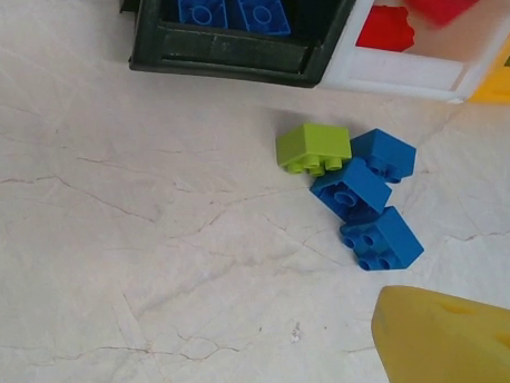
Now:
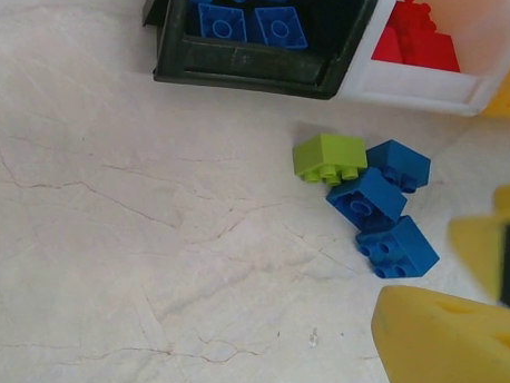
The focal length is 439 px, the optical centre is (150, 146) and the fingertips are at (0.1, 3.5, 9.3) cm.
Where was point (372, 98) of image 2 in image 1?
[357, 86]
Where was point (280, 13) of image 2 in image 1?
out of view
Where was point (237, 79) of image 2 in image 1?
[217, 67]
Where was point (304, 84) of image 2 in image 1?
[286, 72]
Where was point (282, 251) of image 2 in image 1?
[264, 245]
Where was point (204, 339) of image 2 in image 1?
[183, 335]
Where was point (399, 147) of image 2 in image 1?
[384, 136]
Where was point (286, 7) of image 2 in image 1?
out of view
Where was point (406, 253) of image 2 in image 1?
[391, 245]
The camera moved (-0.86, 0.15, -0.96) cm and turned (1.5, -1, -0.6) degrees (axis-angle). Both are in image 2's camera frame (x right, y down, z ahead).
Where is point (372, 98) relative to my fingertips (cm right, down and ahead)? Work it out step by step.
In image 1: (357, 86)
Lens distortion: small
With the camera's turn undone = (357, 86) rotated by (-1.5, 1, 0.6) degrees = (366, 99)
Shift in x = 366 - 372 = -6 px, too small to triangulate
Depth ≈ 28.2 cm
Right of the camera = (x - centre x) · depth / focal length = (372 - 150) · 28.2 / 439 = 14.3 cm
Down from the camera = (y - centre y) · depth / focal length = (98 - 146) · 28.2 / 439 = -3.1 cm
From the fingertips = (right, down, depth) - fingertips = (14.3, -3.1, 28.2) - (0.1, 3.5, 9.3) = (14.2, -6.6, 18.9) cm
Would the fingertips close on that exact spot? no
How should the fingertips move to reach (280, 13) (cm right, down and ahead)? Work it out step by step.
In image 1: out of view, so can't triangulate
Depth ≈ 29.5 cm
Right of the camera = (x - centre x) · depth / focal length = (280 - 150) · 29.5 / 439 = 8.7 cm
Down from the camera = (y - centre y) · depth / focal length = (13 - 146) · 29.5 / 439 = -8.9 cm
From the fingertips = (right, down, depth) - fingertips = (8.7, -8.9, 29.5) - (0.1, 3.5, 9.3) = (8.6, -12.4, 20.2) cm
Would the fingertips close on that exact spot? no
